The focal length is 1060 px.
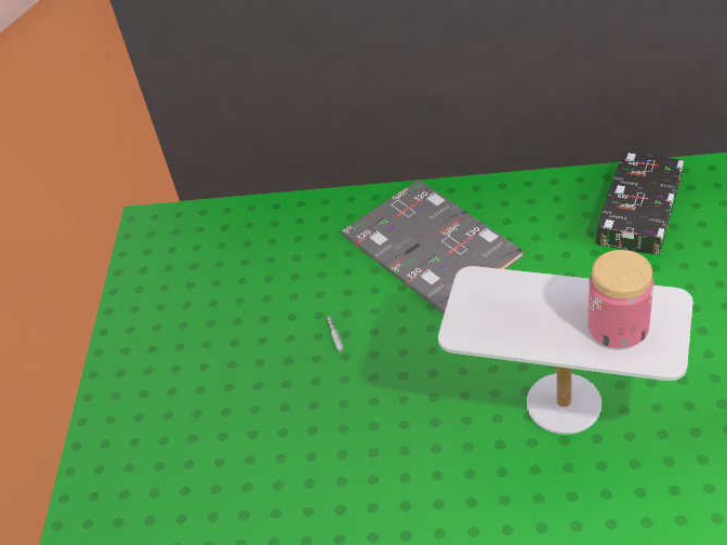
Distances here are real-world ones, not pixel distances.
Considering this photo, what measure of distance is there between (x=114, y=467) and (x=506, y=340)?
0.54 metres

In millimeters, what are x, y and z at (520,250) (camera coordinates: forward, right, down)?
(1527, 228, -32)

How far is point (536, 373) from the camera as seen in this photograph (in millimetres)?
1384

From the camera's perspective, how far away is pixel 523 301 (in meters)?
1.25

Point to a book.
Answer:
(428, 241)

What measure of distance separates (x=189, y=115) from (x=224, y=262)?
1.485 feet

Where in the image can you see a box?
[639, 203]

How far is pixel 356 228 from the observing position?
160.4 cm

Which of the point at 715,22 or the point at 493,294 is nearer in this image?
the point at 493,294

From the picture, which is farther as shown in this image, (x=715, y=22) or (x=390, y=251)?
(x=715, y=22)

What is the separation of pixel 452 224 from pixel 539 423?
379mm

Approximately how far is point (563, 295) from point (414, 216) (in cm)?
40.8

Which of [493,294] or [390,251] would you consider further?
[390,251]

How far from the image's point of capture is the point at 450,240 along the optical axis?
1.56 meters

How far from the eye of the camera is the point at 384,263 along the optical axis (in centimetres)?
154.6

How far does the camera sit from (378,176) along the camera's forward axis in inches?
80.73

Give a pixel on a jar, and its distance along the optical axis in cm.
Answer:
(620, 298), 112.0 cm

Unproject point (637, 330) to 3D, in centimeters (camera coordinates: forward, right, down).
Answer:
(115.7, 30.1, 6.3)

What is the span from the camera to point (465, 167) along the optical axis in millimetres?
2030

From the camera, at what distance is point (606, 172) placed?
1631 millimetres
